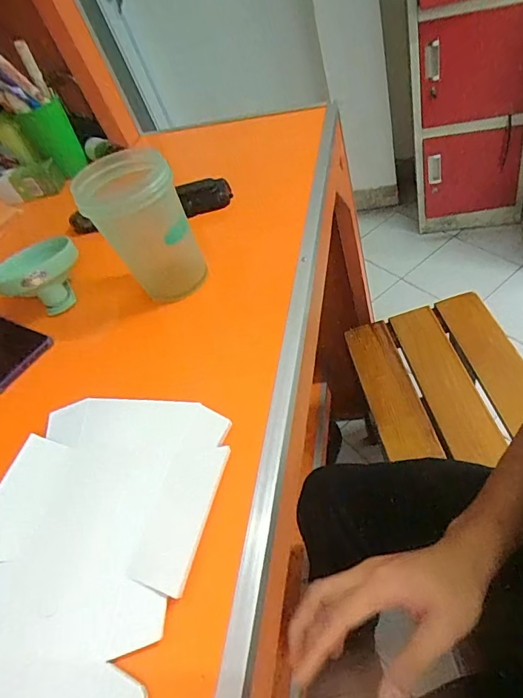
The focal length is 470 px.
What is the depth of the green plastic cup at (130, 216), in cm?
49.3
